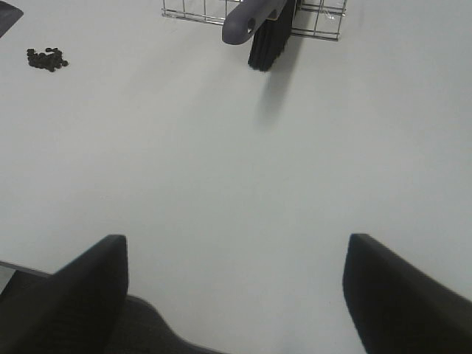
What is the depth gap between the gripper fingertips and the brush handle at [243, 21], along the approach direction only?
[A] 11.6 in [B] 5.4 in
A
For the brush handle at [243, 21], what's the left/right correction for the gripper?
Right: 0.5 in
